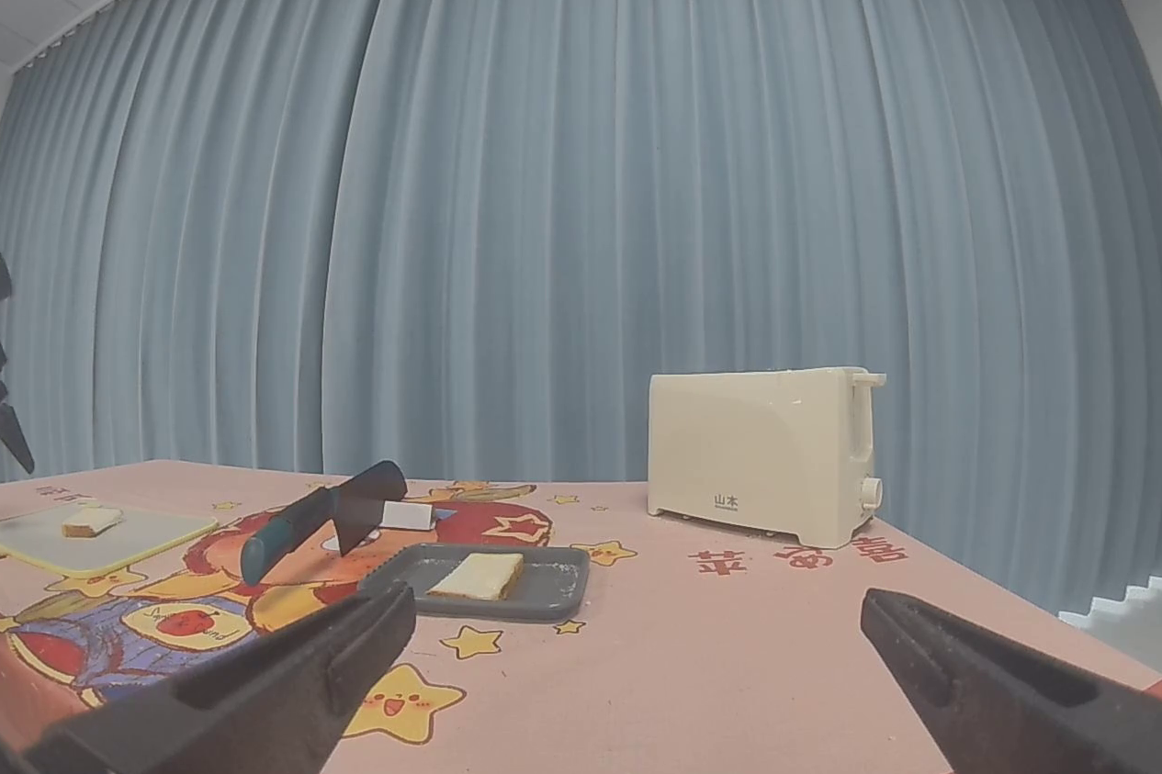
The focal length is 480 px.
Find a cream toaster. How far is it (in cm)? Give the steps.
Pixel: (767, 450)
Opposite edges: (764, 530), (766, 371)
Apparent span = sqrt((766 - 764)^2 + (530 - 371)^2) = 159 px
Physical span: about 15.0 cm
Distance from the camera = focal length * physical span / apparent span = 480 * 15.0 / 159 = 45.3 cm
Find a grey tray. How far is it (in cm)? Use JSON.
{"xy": [553, 567], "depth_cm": 36.7}
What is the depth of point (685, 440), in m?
0.49
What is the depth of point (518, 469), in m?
1.20
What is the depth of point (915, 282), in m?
1.23
